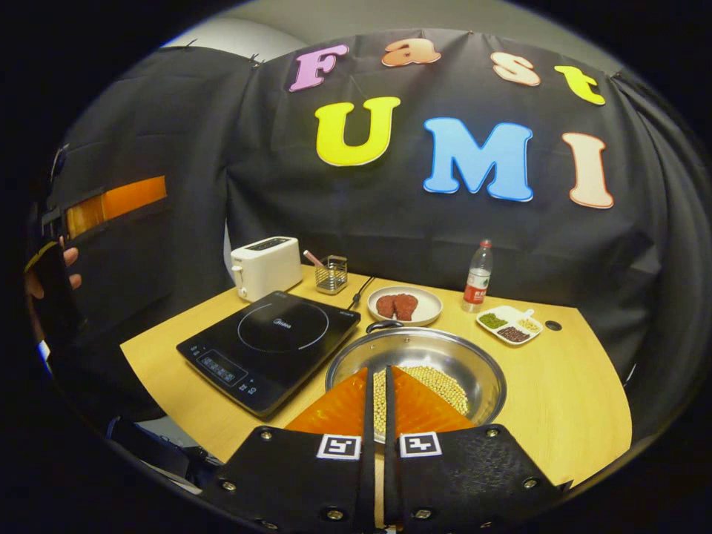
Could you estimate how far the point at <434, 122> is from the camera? 59.9 centimeters
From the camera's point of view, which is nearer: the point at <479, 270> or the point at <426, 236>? The point at <479, 270>
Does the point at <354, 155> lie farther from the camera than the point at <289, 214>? No
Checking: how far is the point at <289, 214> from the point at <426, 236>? 54.5 centimeters
